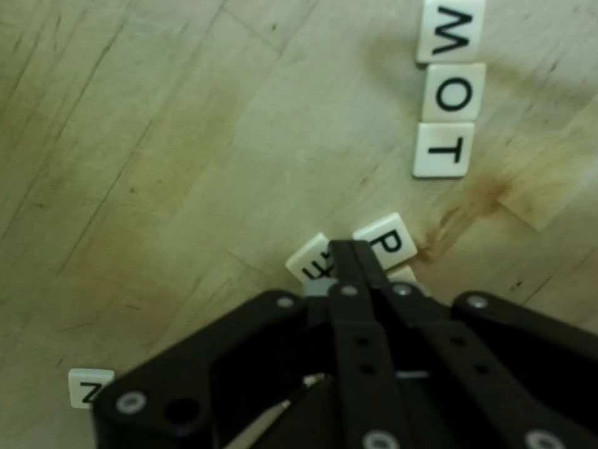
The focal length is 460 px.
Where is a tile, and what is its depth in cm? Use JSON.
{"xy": [444, 144], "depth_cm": 15.7}
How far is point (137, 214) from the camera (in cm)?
16.8
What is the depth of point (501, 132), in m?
0.158
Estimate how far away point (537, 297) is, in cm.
18.4
